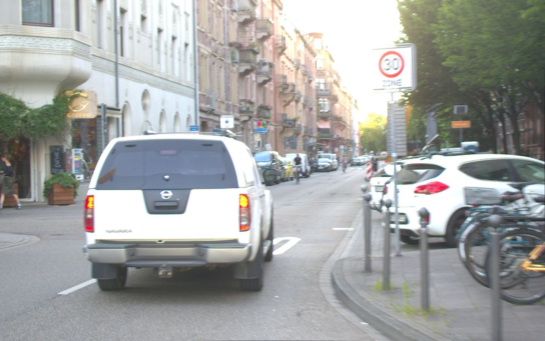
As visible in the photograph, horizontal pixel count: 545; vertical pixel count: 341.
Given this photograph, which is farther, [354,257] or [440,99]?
[440,99]

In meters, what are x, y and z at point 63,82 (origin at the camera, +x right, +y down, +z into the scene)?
(-6.45, -2.59, 30.23)

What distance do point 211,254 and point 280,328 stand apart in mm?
1232

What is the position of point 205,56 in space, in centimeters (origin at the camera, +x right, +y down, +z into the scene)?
(-354, -592, 5270)

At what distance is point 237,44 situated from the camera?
207ft

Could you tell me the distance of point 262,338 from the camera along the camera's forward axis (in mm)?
8180

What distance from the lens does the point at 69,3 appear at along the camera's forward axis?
30.0 metres

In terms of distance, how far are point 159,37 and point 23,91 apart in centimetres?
1422

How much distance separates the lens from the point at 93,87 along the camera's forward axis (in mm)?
33732

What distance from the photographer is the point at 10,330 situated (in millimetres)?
8620

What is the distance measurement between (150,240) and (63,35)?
2117 centimetres

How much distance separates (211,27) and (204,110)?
206 inches

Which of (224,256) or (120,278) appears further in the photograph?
(120,278)

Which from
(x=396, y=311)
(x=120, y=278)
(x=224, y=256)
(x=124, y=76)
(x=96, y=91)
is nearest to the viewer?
(x=396, y=311)

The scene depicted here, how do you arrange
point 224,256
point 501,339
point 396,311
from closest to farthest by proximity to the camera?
point 501,339 < point 396,311 < point 224,256

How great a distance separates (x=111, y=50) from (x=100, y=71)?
4590 mm

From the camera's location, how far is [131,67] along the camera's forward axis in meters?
38.7

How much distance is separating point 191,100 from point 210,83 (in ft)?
17.1

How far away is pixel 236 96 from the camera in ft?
206

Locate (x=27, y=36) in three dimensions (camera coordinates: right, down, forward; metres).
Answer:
(-7.27, -3.87, 29.09)

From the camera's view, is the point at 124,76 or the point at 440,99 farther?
the point at 440,99

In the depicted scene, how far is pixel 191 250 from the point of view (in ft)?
32.0

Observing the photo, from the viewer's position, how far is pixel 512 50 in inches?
1208
